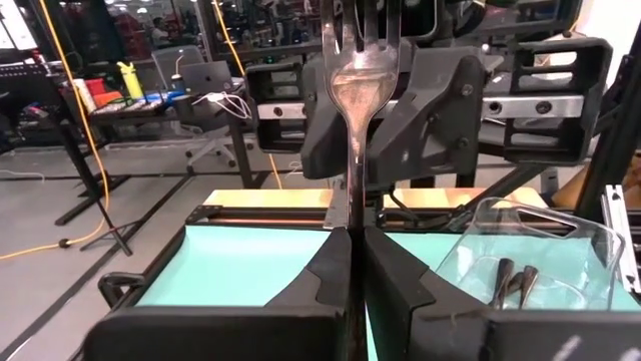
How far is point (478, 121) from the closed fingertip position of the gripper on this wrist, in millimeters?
84

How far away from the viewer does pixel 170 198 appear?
2515 millimetres

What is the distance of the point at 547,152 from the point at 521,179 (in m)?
0.40

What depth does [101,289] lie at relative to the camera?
527mm

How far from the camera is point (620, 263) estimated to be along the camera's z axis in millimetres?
472

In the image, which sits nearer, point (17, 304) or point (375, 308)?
point (375, 308)

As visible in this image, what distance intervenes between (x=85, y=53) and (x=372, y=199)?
9.164ft

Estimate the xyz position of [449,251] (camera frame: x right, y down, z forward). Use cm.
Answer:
(20.7, 11.0, 53.2)

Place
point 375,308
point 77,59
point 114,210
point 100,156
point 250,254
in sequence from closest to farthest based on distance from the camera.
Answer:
point 375,308 → point 250,254 → point 77,59 → point 114,210 → point 100,156

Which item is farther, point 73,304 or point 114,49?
point 114,49

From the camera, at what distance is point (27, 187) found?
9.544 ft

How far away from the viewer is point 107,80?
2188 millimetres

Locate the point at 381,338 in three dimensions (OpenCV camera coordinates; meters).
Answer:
(0.014, 0.038, 0.080)

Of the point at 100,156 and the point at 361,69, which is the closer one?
the point at 361,69

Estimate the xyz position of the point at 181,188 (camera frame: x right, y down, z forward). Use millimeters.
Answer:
(-1153, 31, 2631)

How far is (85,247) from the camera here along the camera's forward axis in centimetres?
205.9

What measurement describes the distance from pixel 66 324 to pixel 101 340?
2036 millimetres

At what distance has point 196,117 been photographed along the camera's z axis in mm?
1900

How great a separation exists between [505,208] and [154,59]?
2749mm

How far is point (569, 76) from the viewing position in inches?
6.01

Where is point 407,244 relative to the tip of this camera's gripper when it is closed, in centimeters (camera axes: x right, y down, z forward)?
(13.3, 8.3, 44.5)

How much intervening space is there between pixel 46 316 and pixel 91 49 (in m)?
1.92

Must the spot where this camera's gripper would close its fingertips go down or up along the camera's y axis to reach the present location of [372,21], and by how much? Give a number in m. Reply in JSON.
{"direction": "up", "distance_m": 0.068}

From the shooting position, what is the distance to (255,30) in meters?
2.84

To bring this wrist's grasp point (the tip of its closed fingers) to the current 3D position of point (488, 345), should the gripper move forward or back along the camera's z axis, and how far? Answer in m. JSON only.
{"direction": "back", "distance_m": 0.072}

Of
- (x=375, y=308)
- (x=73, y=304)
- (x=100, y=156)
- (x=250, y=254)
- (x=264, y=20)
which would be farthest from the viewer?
(x=100, y=156)

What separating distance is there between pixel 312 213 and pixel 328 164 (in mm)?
538
